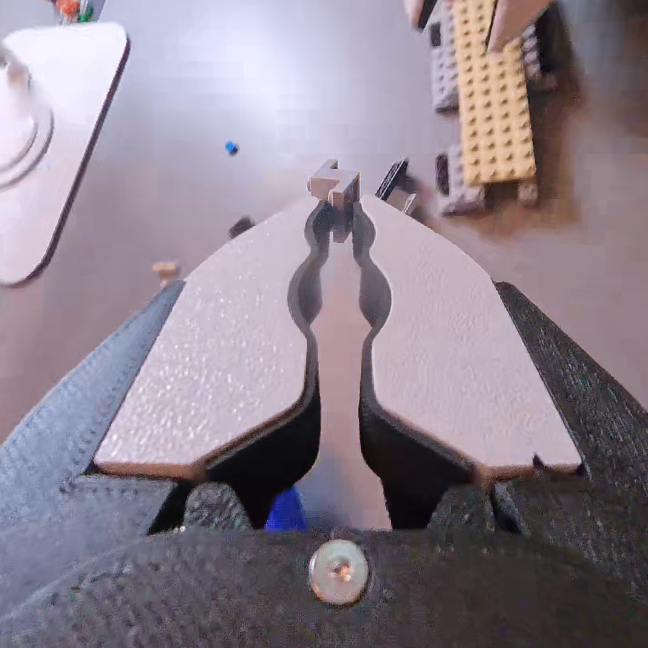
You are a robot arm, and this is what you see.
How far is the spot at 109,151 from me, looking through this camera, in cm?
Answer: 35.4
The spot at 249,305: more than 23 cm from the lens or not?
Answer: No
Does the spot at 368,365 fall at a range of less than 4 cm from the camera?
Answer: No
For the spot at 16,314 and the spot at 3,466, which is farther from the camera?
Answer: spot at 16,314
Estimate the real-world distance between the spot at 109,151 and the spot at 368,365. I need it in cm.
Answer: 34.9
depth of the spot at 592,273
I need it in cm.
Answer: 22.2
